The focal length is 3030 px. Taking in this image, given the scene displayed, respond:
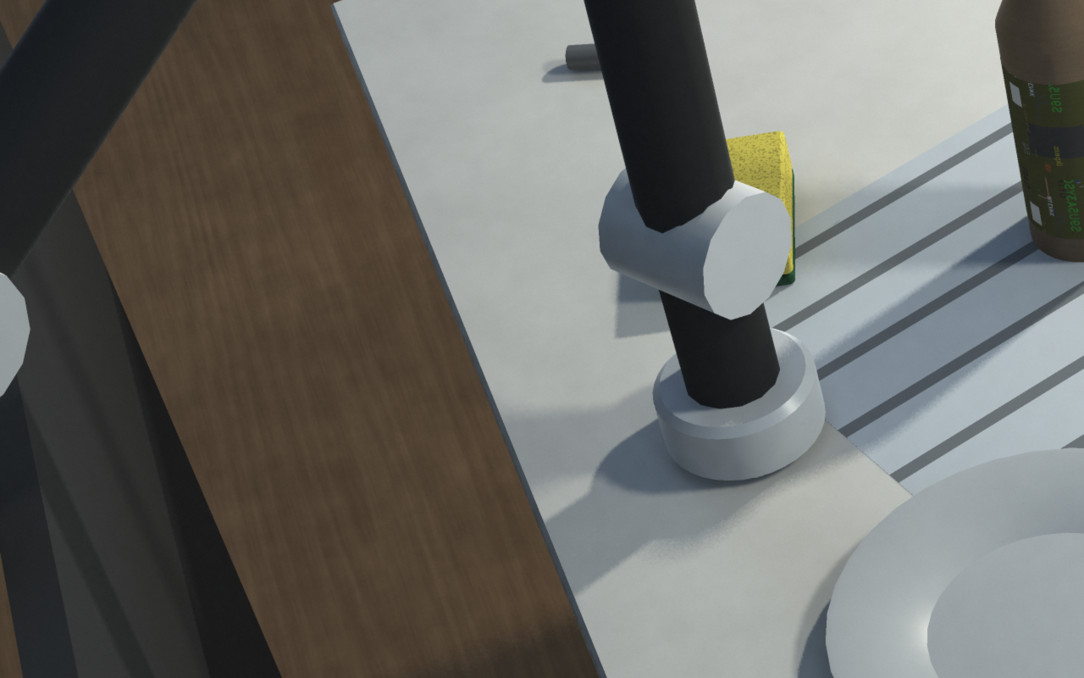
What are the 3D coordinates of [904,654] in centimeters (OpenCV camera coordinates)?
(15.7, 13.7, 131.1)

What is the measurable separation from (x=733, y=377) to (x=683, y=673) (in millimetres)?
146

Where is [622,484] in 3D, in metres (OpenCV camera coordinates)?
(0.039, 0.069, 1.447)

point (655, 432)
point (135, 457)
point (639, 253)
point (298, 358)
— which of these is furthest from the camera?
point (298, 358)

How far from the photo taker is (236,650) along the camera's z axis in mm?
1846

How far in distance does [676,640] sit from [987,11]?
474 millimetres

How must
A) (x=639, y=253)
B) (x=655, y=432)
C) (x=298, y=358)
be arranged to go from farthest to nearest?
1. (x=298, y=358)
2. (x=655, y=432)
3. (x=639, y=253)

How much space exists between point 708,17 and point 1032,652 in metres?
0.540

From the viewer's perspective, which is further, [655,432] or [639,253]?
[655,432]

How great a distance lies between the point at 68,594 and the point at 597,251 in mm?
501

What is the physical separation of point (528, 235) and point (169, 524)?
273 mm

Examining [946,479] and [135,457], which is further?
[135,457]

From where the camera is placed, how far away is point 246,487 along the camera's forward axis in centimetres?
259.6

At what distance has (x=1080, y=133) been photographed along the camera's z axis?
4.712 feet

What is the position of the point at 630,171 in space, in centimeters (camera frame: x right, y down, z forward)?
(3.9, -7.4, 134.4)

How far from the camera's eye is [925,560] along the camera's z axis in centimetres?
134.8

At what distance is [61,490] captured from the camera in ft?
4.109

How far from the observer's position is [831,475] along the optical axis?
1.418 metres

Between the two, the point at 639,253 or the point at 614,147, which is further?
the point at 614,147

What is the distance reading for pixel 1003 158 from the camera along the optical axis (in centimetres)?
156.4

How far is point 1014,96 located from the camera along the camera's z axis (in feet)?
4.727

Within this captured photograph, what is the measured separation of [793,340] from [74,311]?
0.395m

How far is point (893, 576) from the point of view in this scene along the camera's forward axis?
4.407ft
